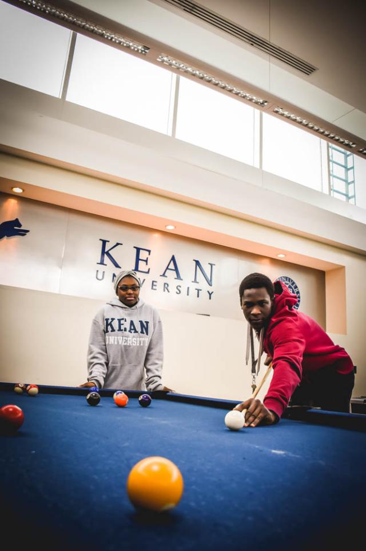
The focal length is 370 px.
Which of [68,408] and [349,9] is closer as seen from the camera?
[68,408]

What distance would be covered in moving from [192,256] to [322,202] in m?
2.66

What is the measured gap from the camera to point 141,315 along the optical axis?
11.4ft

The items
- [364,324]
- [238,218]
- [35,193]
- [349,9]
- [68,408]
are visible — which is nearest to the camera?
[68,408]

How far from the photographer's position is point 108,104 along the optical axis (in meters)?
5.15

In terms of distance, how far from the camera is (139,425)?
4.66 feet

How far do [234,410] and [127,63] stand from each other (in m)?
5.54

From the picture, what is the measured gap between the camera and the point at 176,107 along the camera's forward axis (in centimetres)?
571

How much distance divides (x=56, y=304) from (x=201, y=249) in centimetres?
260

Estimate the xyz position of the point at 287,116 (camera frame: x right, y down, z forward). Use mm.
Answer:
(1104, -1675, 3914)

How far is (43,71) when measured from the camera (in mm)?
4770

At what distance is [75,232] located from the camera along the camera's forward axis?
5105 millimetres

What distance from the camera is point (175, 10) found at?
2.97m

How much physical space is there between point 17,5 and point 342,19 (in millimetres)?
2634

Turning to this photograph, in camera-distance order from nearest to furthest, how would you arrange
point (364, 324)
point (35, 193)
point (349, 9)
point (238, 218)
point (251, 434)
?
point (251, 434) → point (349, 9) → point (35, 193) → point (238, 218) → point (364, 324)

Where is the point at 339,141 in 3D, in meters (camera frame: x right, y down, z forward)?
(1.79, -1.53, 4.26)

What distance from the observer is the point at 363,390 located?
648 centimetres

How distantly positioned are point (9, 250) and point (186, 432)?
4090 mm

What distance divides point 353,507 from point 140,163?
185 inches

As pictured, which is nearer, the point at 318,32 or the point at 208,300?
the point at 318,32

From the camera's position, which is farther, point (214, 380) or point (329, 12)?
point (214, 380)

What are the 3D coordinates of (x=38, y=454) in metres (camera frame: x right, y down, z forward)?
(-0.35, 0.43, 0.90)

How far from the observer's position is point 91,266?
5121 mm
